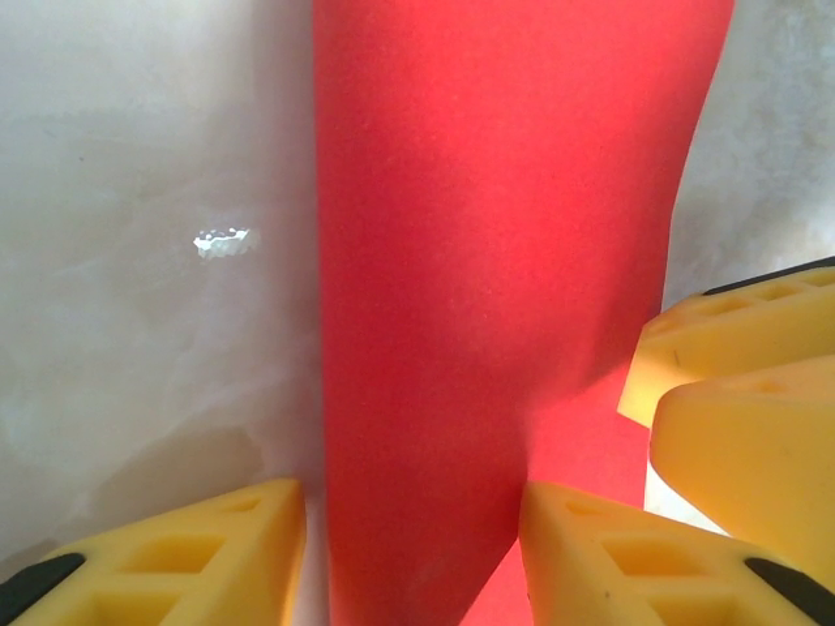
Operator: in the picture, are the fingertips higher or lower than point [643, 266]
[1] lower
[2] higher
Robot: [1]
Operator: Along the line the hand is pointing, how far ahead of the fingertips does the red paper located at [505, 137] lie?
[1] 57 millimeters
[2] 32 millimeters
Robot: [2]
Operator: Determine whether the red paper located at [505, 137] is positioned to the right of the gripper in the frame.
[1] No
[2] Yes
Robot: [2]
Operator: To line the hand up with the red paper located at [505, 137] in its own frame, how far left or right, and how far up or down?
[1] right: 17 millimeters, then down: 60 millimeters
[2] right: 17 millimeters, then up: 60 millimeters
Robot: [2]
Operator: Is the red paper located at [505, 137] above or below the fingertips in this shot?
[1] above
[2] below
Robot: [1]
